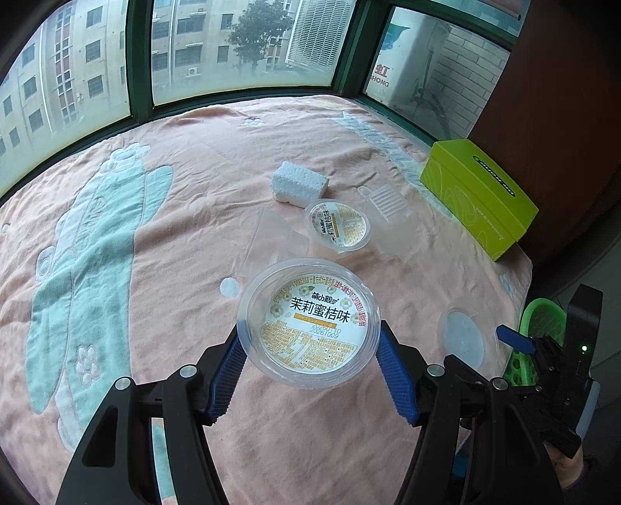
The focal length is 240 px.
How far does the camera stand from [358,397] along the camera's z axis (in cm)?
17.4

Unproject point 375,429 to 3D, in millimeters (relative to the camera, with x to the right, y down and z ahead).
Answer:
(55, 138, 159)

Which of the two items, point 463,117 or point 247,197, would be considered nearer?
point 247,197

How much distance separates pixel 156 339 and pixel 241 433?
10.5 cm

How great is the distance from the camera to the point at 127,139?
1.056 ft

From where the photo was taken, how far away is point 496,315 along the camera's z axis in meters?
0.248

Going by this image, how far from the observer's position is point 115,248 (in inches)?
7.80

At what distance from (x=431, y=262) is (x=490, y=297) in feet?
0.367

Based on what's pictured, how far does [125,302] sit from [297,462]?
8.11 inches

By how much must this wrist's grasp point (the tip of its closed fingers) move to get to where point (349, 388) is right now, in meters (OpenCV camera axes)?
(0.033, 0.069, 0.047)

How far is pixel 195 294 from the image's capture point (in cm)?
19.9

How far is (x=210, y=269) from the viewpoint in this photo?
0.711 ft

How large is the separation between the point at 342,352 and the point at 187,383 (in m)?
0.072

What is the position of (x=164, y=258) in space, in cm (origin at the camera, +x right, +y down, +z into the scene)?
(-14.8, -0.6, 21.2)

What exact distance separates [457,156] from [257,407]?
43.4 centimetres

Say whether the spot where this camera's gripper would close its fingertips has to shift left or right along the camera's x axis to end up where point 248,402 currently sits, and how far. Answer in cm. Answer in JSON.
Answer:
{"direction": "left", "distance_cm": 4.7}

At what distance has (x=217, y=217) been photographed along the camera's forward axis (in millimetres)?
253

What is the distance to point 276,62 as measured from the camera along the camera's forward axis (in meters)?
0.480

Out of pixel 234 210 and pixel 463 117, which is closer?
pixel 234 210

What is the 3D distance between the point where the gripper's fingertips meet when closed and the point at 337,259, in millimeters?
130

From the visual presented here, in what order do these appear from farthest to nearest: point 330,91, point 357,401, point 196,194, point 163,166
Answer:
point 330,91
point 163,166
point 196,194
point 357,401

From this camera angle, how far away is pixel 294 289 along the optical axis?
0.429ft

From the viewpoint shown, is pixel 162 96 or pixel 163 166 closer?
pixel 163 166

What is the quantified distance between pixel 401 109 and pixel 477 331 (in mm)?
985

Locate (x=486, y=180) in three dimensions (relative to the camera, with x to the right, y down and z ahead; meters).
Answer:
(0.279, -0.132, 0.285)

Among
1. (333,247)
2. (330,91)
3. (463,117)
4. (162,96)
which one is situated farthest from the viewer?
(463,117)

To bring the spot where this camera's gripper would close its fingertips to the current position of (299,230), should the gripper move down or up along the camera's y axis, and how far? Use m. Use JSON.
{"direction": "up", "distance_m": 0.072}
